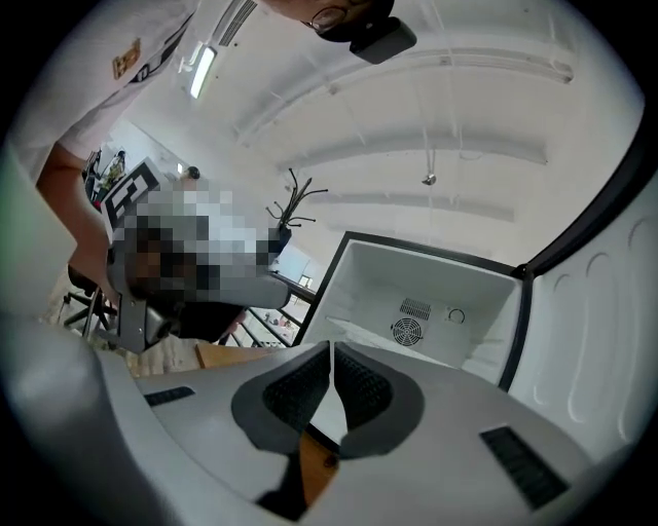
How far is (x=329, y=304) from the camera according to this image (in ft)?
1.292

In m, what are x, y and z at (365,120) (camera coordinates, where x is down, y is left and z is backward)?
(-2.674, -0.675, -2.286)

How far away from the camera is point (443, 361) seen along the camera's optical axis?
34.3 centimetres

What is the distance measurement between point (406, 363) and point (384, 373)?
0.049 ft

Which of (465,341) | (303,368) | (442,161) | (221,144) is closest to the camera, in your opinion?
(303,368)

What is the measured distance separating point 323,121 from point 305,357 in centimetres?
389.9

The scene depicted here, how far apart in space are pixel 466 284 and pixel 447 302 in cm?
12.3

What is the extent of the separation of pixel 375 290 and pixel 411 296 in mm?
124

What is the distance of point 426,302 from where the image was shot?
1.452 feet

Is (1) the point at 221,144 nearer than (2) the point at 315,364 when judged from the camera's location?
No

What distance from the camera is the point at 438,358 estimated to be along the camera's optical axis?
35.4 cm

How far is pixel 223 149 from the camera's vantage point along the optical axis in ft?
10.092

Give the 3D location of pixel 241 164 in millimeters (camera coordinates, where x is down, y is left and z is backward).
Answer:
(-2638, 2397, -3461)

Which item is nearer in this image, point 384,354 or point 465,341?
point 384,354

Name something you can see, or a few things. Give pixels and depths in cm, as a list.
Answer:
- white fridge (433,299): 43.6 cm

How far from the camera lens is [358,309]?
516 millimetres

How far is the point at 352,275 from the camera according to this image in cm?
44.5

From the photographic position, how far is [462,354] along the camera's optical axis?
1.064 feet
